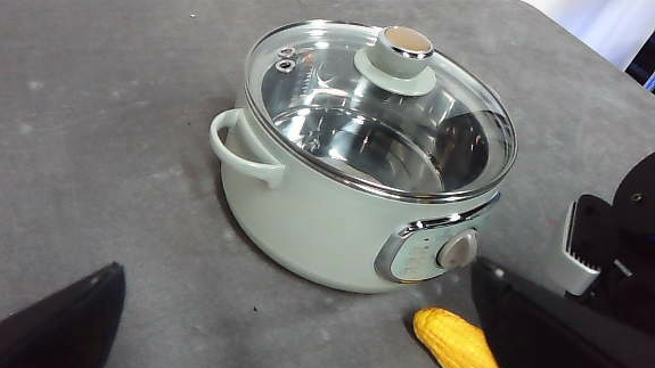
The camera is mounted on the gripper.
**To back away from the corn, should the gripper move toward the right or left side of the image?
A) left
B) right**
A

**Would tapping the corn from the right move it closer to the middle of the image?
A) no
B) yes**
B

